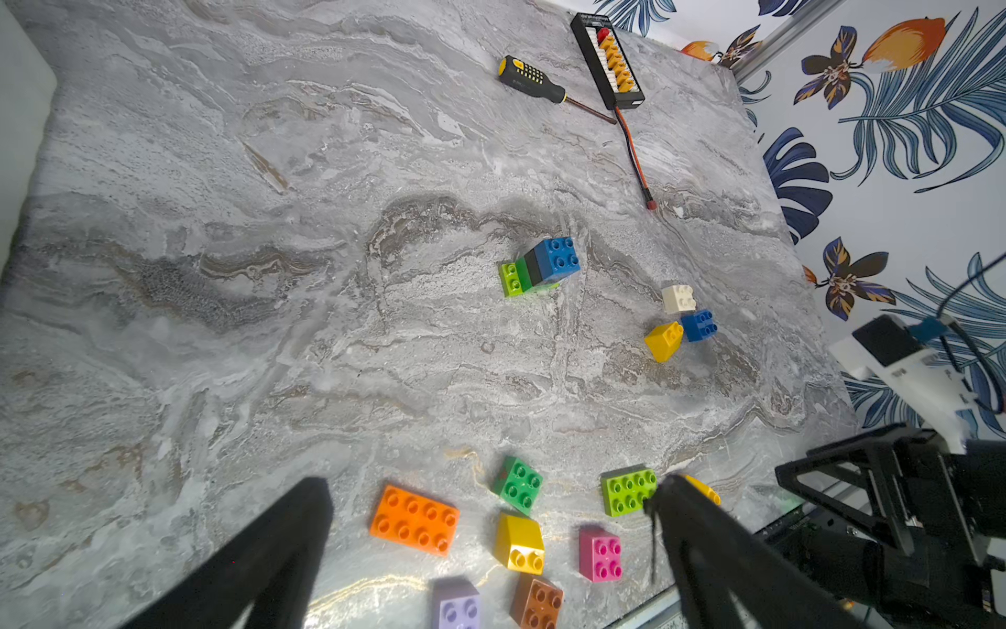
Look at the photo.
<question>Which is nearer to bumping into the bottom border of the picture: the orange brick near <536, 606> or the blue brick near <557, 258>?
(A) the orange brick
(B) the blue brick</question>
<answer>A</answer>
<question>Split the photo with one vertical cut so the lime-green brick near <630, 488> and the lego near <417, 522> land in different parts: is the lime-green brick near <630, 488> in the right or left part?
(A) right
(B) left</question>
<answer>A</answer>
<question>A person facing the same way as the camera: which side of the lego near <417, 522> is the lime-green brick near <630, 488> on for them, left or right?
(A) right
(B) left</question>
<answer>A</answer>
